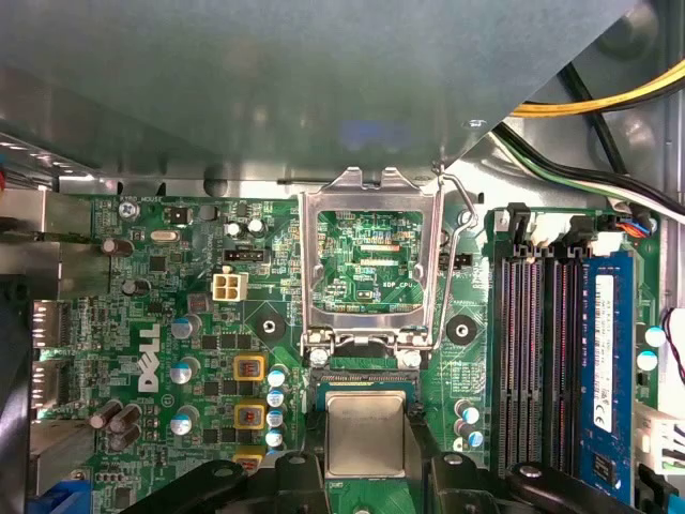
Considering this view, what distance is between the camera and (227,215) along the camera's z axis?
0.17 m

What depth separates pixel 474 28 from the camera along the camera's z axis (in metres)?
0.06

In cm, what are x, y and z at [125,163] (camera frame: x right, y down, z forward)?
(-7.7, -3.5, 14.8)

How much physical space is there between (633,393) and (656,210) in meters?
0.07

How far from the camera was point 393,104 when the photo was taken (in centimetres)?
9.0

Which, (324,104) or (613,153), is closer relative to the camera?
(324,104)

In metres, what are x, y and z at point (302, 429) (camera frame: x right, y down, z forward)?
(-0.016, 0.065, 0.163)

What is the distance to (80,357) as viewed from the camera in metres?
0.16

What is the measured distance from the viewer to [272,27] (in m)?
0.06

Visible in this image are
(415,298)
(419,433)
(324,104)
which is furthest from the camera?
(415,298)

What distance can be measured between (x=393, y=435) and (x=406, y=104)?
0.391ft

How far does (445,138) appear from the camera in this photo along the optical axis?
4.40 inches

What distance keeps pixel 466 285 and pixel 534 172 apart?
5.1 centimetres

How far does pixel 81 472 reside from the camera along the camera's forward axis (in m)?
0.16

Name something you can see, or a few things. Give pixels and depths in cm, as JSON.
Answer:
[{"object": "green motherboard", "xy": [194, 322], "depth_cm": 16.1}, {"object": "blue label", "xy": [605, 365], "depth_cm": 14.6}, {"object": "cpu", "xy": [364, 434], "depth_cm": 15.8}]

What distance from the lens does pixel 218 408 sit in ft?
0.54

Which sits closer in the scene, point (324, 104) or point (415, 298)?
point (324, 104)

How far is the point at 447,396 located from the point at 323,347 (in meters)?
0.05
